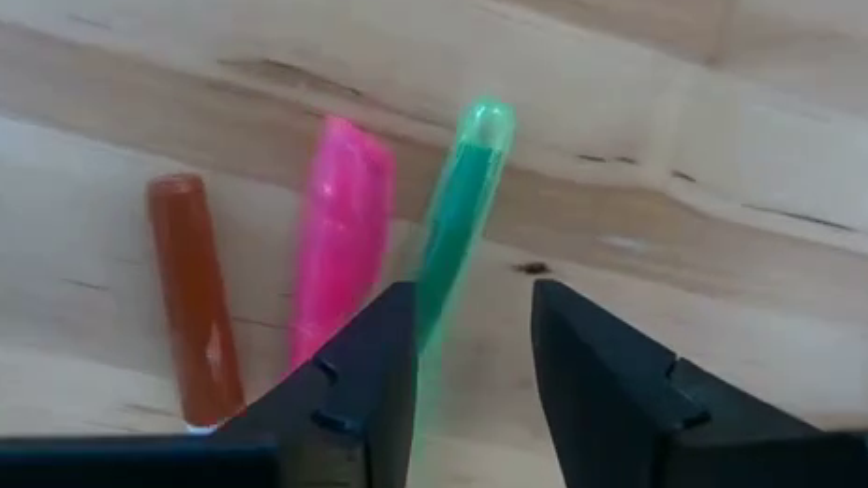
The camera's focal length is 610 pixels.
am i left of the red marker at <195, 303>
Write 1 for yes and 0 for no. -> 0
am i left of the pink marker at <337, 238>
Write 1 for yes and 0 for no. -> 0
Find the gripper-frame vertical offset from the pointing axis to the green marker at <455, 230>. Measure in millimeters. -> up: 9
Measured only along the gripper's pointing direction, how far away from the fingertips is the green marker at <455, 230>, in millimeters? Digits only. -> 10
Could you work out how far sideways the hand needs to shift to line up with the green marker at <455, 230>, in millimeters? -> left: 5
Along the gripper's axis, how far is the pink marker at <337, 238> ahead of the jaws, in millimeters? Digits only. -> 6
